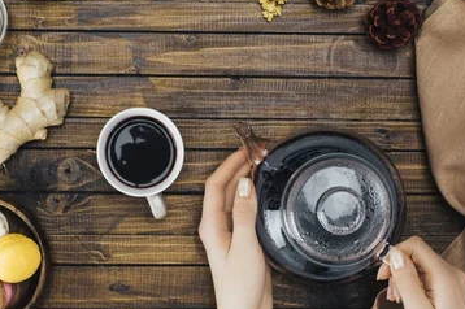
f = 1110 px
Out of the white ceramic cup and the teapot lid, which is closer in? teapot lid
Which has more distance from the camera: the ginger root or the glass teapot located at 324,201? ginger root
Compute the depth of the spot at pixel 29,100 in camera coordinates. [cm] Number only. 109.8
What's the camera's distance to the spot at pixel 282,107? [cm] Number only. 112.9
